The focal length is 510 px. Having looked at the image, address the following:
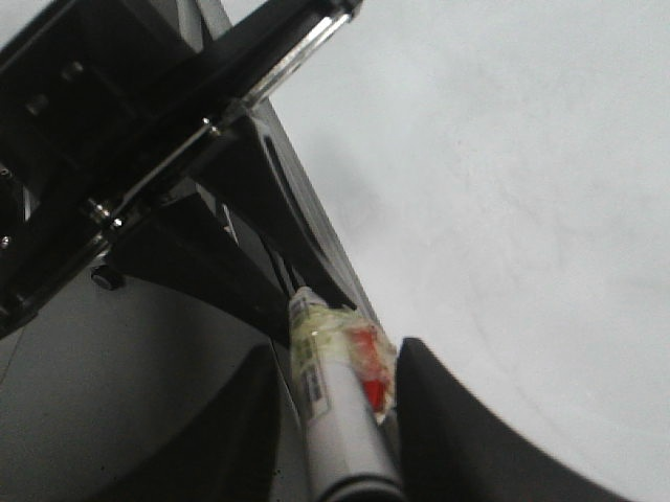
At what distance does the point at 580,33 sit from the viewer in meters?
0.238

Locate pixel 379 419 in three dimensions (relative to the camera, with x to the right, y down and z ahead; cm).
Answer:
(0.7, 3.1, 8.8)

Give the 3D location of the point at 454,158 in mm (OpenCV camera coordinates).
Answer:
(59, -42, 261)

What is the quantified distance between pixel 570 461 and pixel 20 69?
0.223 meters

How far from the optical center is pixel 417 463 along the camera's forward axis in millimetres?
68

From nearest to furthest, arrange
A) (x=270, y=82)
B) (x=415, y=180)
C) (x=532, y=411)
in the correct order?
(x=270, y=82), (x=532, y=411), (x=415, y=180)

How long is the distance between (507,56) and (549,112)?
0.040 meters

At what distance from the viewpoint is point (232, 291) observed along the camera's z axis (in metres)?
0.165

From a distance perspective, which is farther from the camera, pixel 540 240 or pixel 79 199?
pixel 540 240

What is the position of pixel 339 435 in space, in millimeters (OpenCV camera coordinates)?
(0, 31, 82)

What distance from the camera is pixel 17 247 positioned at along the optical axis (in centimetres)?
15.5

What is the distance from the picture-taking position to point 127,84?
5.46 inches

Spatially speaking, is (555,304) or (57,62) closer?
(57,62)

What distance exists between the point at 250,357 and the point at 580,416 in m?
0.151

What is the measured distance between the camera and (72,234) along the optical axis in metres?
0.159

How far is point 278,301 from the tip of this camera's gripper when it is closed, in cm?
5.7

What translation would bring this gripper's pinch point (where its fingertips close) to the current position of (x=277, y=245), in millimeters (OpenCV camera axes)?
(-20, -30, 45)

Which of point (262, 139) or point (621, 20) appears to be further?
point (621, 20)

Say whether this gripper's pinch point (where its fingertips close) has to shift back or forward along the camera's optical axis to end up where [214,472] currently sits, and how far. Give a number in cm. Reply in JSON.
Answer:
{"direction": "back", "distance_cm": 5.1}

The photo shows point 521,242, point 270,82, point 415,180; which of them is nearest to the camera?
point 270,82

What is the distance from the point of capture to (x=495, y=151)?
249 millimetres

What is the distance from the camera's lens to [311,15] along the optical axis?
0.153 m

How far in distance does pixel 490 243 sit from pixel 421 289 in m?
0.040

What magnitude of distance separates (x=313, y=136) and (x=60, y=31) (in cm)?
20.7

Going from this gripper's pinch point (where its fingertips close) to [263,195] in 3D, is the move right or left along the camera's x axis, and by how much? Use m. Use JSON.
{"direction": "left", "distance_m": 0.024}

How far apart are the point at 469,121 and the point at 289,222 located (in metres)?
0.141

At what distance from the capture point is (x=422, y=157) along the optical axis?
27.3 centimetres
